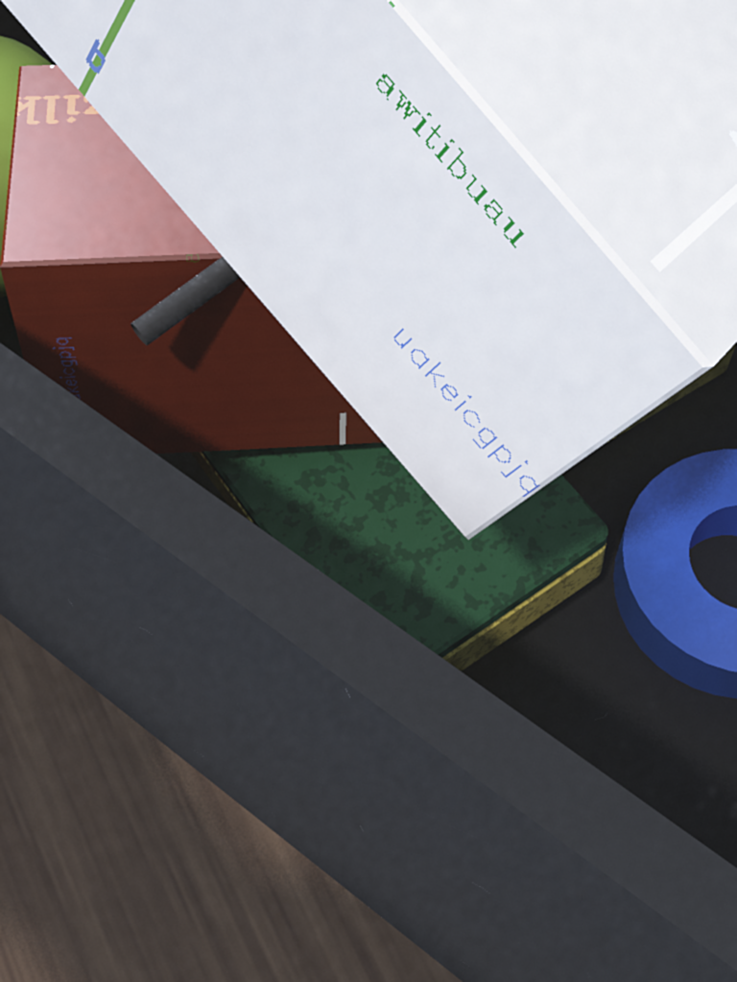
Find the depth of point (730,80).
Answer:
The camera is 211 mm from point (730,80).
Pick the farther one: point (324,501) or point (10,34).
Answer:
Probably point (10,34).
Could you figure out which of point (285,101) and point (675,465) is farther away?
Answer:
Point (675,465) is further away.
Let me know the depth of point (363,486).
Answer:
357 mm, roughly.
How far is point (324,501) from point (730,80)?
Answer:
Around 172 mm, point to point.
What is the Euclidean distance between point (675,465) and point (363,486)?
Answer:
96 mm or so.
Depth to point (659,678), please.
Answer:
Roughly 385 mm.
